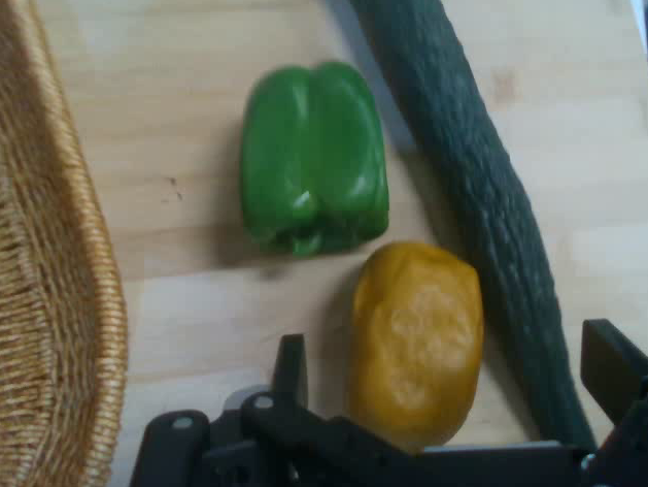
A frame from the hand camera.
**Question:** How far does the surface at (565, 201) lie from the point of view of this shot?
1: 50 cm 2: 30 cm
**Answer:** 2

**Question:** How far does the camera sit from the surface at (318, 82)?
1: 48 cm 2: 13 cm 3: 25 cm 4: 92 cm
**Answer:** 3

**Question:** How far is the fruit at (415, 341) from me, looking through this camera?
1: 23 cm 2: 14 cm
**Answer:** 1

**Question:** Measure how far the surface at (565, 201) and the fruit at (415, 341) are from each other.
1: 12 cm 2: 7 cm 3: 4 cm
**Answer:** 1

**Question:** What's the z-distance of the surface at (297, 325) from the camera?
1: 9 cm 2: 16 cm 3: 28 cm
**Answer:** 3

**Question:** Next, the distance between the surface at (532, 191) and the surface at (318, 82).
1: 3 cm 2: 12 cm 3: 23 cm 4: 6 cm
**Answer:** 2

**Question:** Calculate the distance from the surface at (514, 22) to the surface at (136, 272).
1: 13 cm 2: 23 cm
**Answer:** 2

